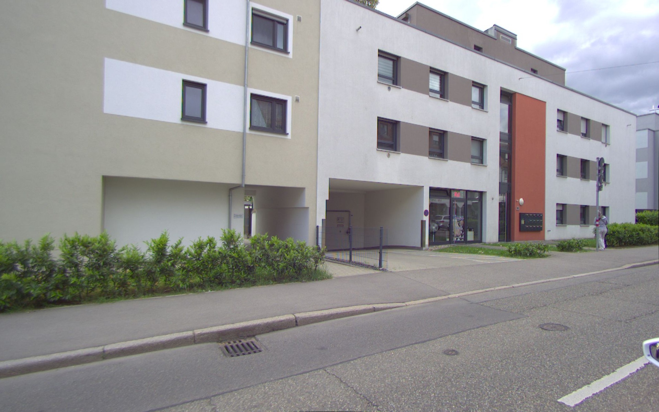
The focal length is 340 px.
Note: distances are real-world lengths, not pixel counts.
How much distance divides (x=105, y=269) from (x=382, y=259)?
279 inches

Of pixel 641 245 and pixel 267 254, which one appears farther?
pixel 641 245

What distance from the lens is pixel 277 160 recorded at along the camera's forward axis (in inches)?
476

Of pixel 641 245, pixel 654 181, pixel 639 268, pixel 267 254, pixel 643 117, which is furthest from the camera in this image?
pixel 643 117

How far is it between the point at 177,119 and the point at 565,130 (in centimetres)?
2359

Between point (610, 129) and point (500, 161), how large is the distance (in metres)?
12.0

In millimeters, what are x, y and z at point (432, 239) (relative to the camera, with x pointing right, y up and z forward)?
(4879, -1431, 16368)

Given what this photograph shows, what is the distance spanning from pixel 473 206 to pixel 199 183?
1488cm

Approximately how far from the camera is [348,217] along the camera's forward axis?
20.6m

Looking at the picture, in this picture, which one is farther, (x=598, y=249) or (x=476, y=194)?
(x=476, y=194)

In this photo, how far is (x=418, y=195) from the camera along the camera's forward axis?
15.8 metres

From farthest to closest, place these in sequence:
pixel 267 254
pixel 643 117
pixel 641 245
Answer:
pixel 643 117 → pixel 641 245 → pixel 267 254

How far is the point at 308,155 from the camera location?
41.7 feet

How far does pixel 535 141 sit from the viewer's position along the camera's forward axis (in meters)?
20.6

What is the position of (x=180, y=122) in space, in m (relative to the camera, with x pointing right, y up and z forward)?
(-4.68, 2.56, 10.46)

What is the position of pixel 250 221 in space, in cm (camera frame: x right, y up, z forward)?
(-556, -86, 2296)

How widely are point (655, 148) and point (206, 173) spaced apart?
135ft

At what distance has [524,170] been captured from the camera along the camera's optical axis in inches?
786

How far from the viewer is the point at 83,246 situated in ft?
18.3

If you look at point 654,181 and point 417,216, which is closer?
point 417,216

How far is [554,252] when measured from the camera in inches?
480

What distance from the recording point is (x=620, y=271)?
31.0 ft

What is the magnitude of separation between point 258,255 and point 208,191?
6.10 metres
